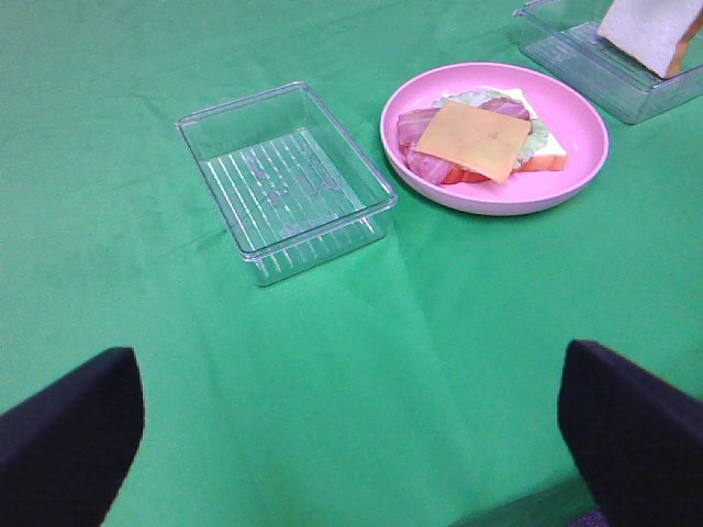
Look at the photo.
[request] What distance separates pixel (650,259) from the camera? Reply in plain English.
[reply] Pixel (650,259) sits about 44.8 cm away.
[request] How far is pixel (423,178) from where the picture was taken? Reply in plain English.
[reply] Depth: 49.7 cm.
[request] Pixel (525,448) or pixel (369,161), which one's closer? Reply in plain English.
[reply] That would be pixel (525,448).
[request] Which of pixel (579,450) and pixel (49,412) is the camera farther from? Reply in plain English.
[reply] I think pixel (579,450).
